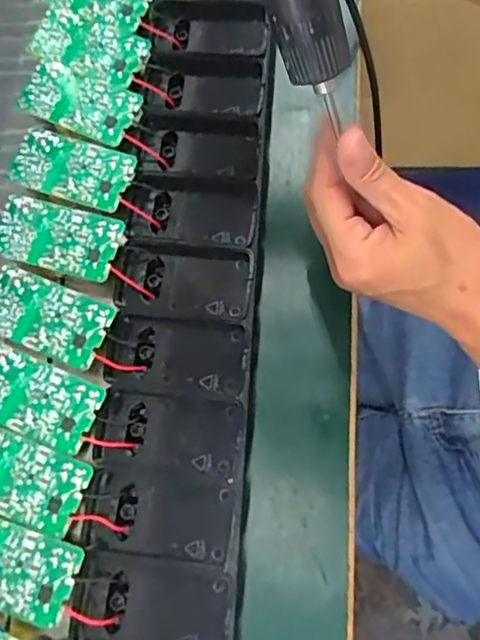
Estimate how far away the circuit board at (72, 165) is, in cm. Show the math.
Edges: (16, 154), (128, 186)
Physical size ~ 7.3 cm
Size in pixels = sqrt((128 - 16)**2 + (186 - 154)**2) = 116 px
Focal length ~ 610 px
Distance = focal length * physical size / size in pixels = 610 * 7.3 / 116 = 38.4 cm
